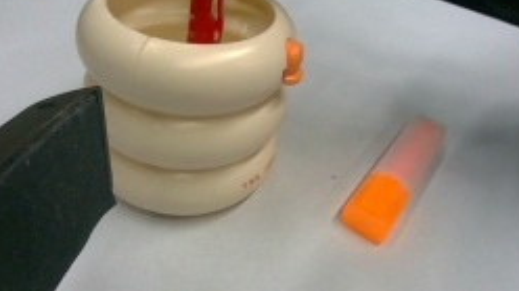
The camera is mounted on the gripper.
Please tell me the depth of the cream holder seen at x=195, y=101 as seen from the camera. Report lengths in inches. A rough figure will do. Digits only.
7
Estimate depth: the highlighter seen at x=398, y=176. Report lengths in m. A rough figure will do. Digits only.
0.26
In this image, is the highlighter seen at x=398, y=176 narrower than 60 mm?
Yep
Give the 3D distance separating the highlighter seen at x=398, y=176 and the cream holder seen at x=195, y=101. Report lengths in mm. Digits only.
135
